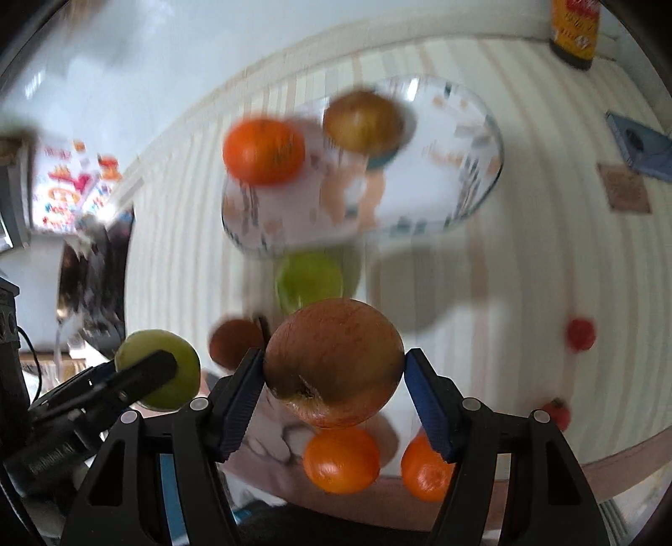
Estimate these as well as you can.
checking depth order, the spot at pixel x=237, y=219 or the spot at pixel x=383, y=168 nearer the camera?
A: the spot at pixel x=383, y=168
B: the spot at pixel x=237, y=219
A: the spot at pixel x=383, y=168
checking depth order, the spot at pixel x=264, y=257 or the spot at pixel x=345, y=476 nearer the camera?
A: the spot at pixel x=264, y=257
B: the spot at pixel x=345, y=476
B: the spot at pixel x=345, y=476
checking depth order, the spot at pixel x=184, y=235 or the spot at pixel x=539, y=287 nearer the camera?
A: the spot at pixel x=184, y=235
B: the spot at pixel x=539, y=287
B: the spot at pixel x=539, y=287
